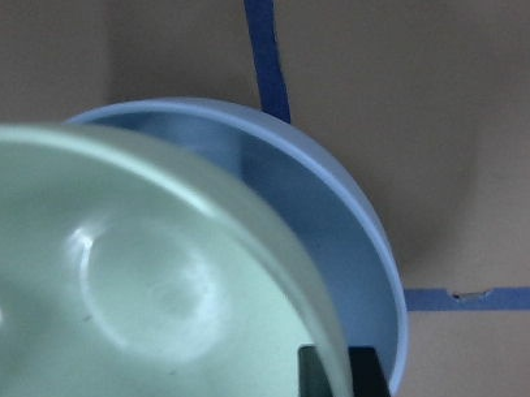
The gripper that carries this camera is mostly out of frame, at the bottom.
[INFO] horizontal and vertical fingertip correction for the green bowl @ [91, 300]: 0.079 m left, 0.009 m up
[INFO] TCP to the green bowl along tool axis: 0.042 m
